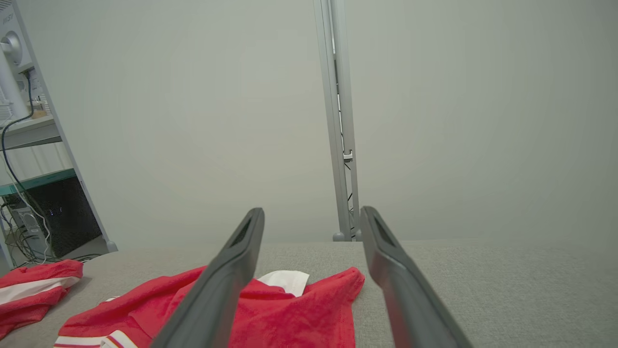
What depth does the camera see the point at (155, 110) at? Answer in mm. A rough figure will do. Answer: ~720 mm.
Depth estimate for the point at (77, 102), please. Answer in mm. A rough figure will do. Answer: ~761 mm.
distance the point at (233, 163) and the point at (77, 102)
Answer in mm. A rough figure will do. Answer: ~575 mm.
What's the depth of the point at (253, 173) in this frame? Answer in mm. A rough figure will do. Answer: ~724 mm.
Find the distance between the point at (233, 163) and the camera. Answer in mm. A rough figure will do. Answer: ~726 mm.
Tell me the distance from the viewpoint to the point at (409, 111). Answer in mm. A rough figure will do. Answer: ~597 mm.
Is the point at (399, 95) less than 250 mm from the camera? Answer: No.
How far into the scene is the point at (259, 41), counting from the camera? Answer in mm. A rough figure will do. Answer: ~613 mm.
